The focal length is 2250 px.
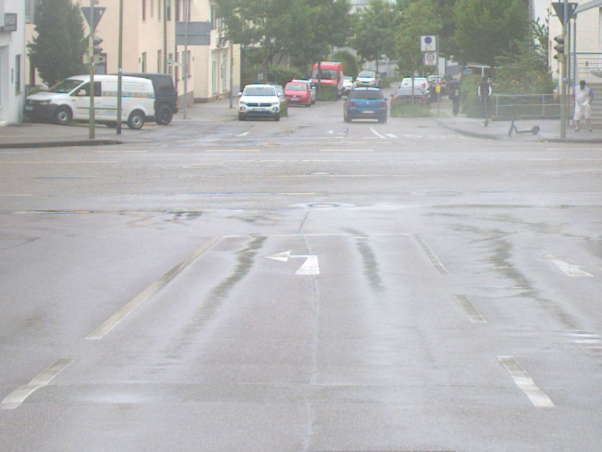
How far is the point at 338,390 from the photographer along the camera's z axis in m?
13.3

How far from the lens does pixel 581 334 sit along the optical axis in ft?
56.3

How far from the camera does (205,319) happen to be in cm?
1784

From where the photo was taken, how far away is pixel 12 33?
7114 cm

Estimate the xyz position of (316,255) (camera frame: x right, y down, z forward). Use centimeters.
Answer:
(19, 34, 2673)

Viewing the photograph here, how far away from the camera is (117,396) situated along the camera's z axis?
42.0 ft

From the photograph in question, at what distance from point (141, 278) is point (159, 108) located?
186 feet

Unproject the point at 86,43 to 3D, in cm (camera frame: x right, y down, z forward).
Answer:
(-760, -644, 8008)

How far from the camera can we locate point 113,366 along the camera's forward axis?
47.8 ft

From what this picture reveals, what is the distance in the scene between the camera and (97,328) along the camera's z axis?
57.6ft

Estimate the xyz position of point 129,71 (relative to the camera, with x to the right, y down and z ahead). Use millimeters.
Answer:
(-6004, -5352, 78806)

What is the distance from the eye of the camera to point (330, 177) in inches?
1944

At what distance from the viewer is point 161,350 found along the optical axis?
15867 millimetres
